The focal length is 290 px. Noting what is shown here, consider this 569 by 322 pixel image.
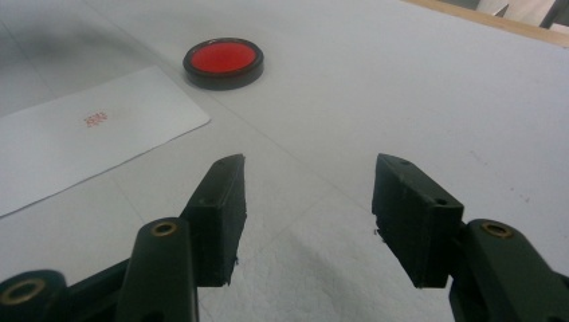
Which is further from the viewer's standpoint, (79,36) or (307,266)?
(79,36)

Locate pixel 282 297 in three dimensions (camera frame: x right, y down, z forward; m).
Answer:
(-0.001, 0.060, 0.128)

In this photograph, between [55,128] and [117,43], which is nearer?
[55,128]

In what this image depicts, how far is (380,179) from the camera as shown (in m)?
0.094

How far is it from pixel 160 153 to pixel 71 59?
0.175m

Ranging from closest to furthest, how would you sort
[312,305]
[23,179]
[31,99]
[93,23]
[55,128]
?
[312,305]
[23,179]
[55,128]
[31,99]
[93,23]

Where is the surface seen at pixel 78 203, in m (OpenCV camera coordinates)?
(-0.116, 0.024, 0.163)

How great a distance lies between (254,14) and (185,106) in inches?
7.39

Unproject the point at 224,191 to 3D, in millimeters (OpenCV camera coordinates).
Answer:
(-16, 8, 77)

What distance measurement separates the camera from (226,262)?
74 mm

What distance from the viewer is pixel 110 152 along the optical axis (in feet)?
0.625

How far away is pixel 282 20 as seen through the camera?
33.3 cm

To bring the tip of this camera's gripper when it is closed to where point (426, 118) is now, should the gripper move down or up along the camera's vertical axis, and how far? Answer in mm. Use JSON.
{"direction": "up", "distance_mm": 37}

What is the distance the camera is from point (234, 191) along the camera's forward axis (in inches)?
3.28

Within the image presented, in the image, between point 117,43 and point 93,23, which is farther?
point 93,23

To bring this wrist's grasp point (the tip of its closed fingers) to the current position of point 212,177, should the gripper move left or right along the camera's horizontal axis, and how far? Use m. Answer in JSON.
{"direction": "left", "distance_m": 0.030}

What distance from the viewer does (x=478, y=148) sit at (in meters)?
0.190

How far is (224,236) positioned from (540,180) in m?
0.194

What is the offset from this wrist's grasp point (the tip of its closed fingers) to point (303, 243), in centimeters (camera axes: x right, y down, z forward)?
(0.1, 3.5, 3.3)

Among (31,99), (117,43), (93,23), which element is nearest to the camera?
(31,99)

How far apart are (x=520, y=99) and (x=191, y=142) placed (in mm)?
250

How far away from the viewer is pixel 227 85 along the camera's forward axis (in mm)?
235

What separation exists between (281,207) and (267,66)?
0.152 m

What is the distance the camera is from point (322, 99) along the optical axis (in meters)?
0.228

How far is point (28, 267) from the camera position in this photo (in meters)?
0.138

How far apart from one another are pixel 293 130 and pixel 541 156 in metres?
0.160

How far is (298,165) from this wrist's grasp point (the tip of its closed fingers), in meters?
0.069
